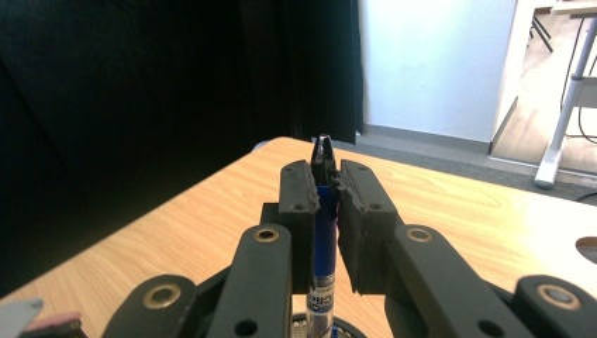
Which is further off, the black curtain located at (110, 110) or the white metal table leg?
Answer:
the white metal table leg
